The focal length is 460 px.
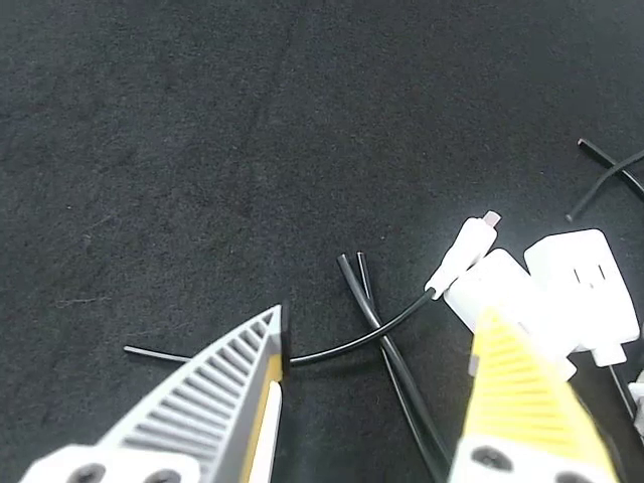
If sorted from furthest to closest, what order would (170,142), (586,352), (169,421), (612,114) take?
(612,114), (170,142), (586,352), (169,421)

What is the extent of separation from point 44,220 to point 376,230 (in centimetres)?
14.8

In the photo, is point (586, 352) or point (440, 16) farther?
point (440, 16)

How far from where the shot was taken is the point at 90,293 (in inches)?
7.41

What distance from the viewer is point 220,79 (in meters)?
0.251

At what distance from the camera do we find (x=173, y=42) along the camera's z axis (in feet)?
0.855

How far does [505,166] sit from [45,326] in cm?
22.9

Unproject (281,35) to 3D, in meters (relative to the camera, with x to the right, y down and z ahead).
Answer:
(-0.018, -0.119, 0.274)

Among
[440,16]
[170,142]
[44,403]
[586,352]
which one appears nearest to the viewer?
[44,403]

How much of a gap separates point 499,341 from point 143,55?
0.232 m

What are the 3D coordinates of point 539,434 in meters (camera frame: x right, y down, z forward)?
(0.042, 0.037, 0.085)

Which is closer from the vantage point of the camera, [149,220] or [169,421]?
[169,421]

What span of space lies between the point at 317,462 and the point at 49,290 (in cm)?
12.6

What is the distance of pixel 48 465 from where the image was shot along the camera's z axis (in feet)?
0.227

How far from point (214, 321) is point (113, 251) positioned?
0.055 m

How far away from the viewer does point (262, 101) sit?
24.7 cm

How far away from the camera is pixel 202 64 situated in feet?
0.836

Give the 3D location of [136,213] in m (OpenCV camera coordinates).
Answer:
(-0.079, -0.010, 0.207)

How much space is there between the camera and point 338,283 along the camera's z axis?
20.2 cm

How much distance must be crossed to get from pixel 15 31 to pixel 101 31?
4.6 cm

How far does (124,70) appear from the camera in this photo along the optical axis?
0.246 metres

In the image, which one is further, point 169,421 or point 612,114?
point 612,114

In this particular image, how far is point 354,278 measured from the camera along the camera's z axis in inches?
7.82
